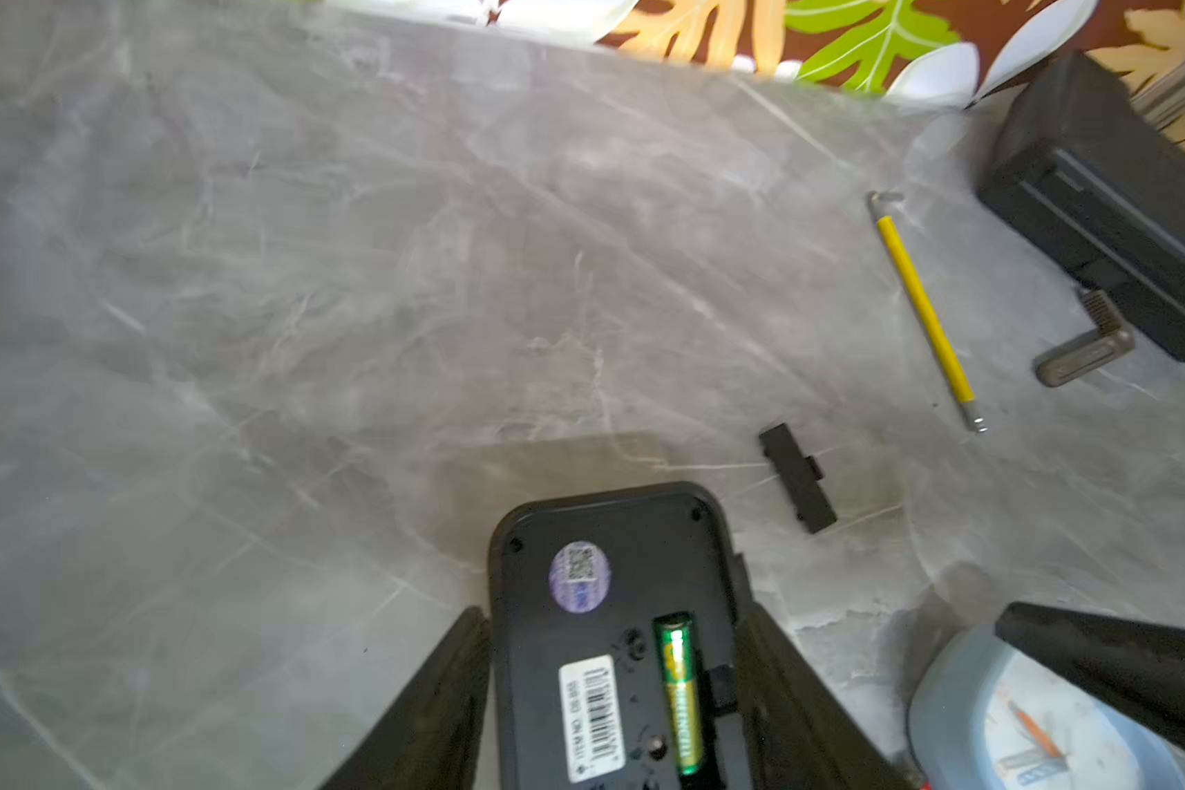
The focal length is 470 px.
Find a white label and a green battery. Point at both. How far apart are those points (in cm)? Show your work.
White label: at (589, 701), depth ≈ 16.3 cm
Green battery: at (672, 627), depth ≈ 17.7 cm
Difference in the image plane ≈ 3.5 cm
Depth difference = 17.7 - 16.3 = 1.4 cm
Total distance = √(difference in the image plane² + depth difference²) = √(3.5² + 1.4²) = 3.8 cm
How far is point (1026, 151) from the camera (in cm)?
37.7
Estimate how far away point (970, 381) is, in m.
0.326
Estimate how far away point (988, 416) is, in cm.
31.7
